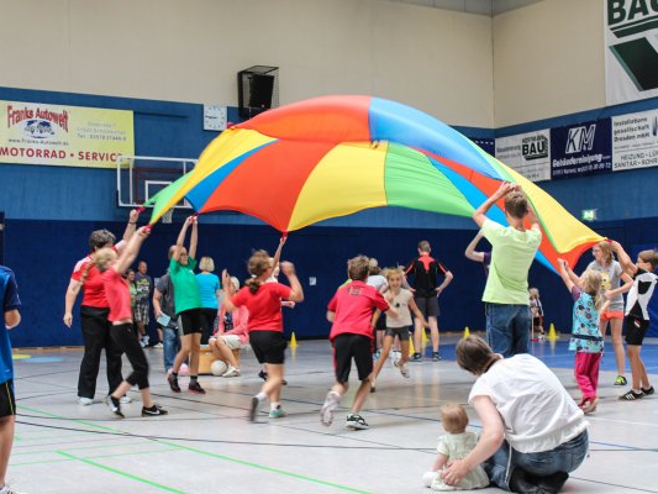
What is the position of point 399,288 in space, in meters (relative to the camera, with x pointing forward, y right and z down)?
(13.01, 0.95, 0.56)

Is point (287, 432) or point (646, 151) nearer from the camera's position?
point (287, 432)

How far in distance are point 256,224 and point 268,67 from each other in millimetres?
3558

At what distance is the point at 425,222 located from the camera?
2433cm

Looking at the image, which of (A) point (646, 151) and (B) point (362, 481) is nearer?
(B) point (362, 481)

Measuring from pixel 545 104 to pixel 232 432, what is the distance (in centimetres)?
1813

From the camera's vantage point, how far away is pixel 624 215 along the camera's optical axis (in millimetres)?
21977

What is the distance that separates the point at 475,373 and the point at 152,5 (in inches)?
684

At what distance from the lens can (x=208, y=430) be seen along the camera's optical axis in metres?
7.64

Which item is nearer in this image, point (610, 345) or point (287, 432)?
point (287, 432)

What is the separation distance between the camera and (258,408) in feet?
27.7

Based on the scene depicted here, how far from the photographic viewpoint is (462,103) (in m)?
24.9

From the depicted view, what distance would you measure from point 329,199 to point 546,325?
13078 millimetres

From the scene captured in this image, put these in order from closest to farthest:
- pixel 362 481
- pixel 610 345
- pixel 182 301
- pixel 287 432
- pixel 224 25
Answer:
1. pixel 362 481
2. pixel 287 432
3. pixel 182 301
4. pixel 610 345
5. pixel 224 25

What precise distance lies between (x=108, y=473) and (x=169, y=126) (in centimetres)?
1572

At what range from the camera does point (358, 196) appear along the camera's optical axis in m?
12.3

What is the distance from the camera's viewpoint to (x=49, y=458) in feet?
21.1

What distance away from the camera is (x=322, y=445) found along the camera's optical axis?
22.4ft

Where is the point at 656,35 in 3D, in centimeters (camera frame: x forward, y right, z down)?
(2081, 707, -458)

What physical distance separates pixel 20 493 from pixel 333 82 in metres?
18.5

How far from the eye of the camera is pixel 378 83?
23.6 meters

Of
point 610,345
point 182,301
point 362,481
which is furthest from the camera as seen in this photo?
point 610,345

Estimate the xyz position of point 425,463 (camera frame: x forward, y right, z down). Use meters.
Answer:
(6.00, 0.60, 1.35)
